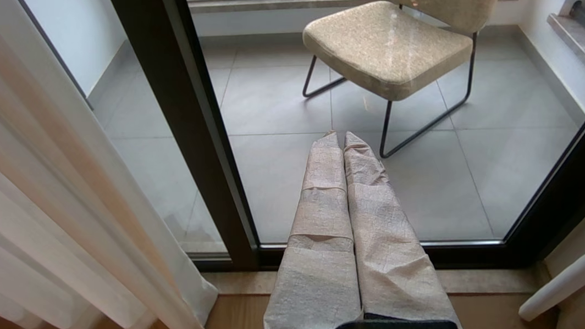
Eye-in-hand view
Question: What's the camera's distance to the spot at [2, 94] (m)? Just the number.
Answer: 0.460

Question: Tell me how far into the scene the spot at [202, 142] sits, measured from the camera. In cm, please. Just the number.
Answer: 73.0

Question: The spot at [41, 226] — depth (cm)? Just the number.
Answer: 61.5

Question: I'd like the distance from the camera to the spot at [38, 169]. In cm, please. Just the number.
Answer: 52.1

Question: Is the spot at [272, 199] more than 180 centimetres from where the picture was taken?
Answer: No.

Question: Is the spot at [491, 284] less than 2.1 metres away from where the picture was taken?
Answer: Yes.

